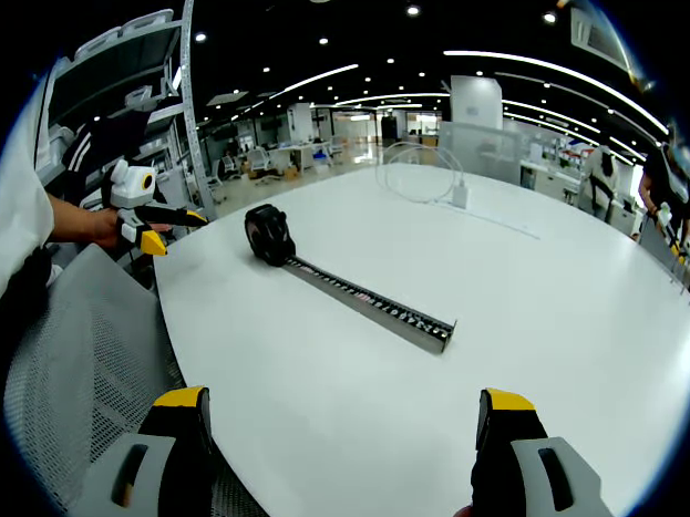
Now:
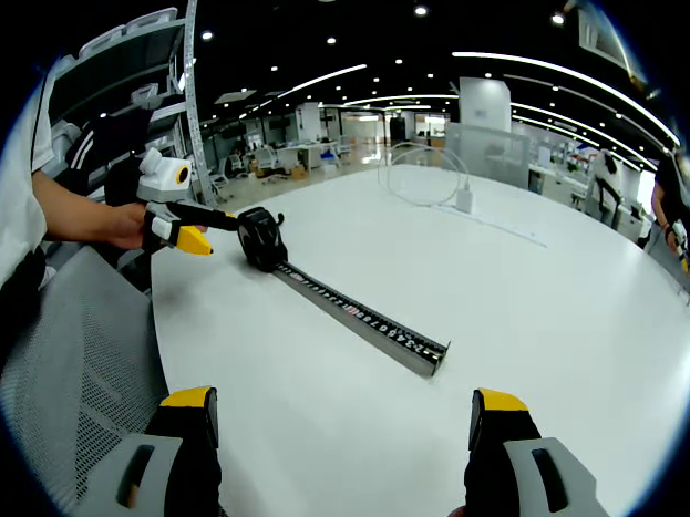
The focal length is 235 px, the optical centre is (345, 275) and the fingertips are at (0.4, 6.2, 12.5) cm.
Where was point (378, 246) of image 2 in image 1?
[381, 239]
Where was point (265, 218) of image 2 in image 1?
[274, 215]
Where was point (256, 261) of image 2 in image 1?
[265, 256]
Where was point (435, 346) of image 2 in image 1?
[443, 326]
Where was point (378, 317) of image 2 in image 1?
[388, 302]
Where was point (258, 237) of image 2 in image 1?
[268, 233]
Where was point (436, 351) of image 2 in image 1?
[444, 330]
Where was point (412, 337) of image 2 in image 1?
[421, 318]
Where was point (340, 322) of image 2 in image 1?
[352, 309]
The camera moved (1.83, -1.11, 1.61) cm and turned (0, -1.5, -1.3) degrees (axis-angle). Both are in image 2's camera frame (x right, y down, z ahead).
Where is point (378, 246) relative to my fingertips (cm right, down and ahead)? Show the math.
Same point in image 1: (381, 239)
Lens distortion: small
Without the rotation = (381, 239) rotated by (0, 1.5, 1.3) degrees = (388, 240)
Parallax in x = 388 - 378 = 10 px
Pixels from centre = 388 - 345 = 43 px
Depth = (focal length * move right - pixels from centre * move ahead) / parallax = (235 * 1.83 - 43 * 1.61) / 10 = (430.05 - 69.23) / 10 = 360.82 / 10 = 36.1 cm
Right of the camera = (x - centre x) * depth / focal length = (378 - 345) * 36.1 / 235 = 5.1 cm
Down from the camera = (y - centre y) * depth / focal length = (246 - 275) * 36.1 / 235 = -4.5 cm
From the fingertips = (right, down, depth) - fingertips = (5.1, -4.5, 36.1) - (0.4, 6.2, 12.5) = (4.7, -10.7, 23.6) cm
Would closing now pinch that exact spot? no
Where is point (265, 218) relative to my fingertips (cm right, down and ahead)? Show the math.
Same point in image 1: (274, 215)
Lens distortion: too large to triangulate
Estimated depth: about 30.6 cm
Right of the camera: about -11.1 cm
Down from the camera: about -7.9 cm
From the fingertips = (right, down, depth) - fingertips = (-11.1, -7.9, 30.6) - (0.4, 6.2, 12.5) = (-11.5, -14.1, 18.1) cm
Would closing now pinch that exact spot? no
